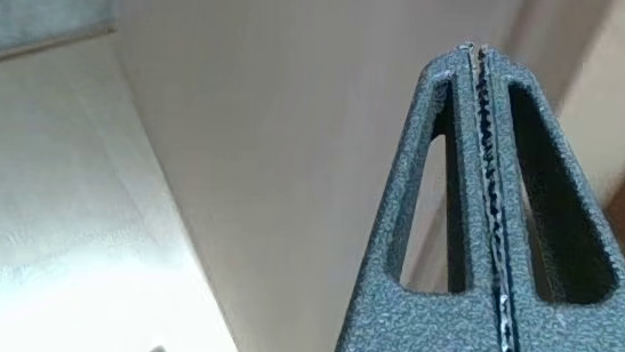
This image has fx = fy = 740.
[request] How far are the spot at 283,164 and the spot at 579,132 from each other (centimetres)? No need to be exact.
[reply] Taking depth into account, the spot at 283,164 and the spot at 579,132 are 37 centimetres apart.
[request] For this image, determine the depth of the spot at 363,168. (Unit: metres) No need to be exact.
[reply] The spot at 363,168 appears at a camera distance of 0.55 metres.
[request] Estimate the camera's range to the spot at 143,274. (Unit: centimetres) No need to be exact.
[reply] The spot at 143,274 is at a depth of 118 centimetres.
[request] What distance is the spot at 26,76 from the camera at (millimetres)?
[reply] Along the camera's viewing axis, the spot at 26,76 is 1398 millimetres out.
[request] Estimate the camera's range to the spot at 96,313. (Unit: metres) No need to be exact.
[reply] The camera sees the spot at 96,313 at a depth of 1.14 metres.
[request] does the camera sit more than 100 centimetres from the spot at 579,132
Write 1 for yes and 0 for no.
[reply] 0
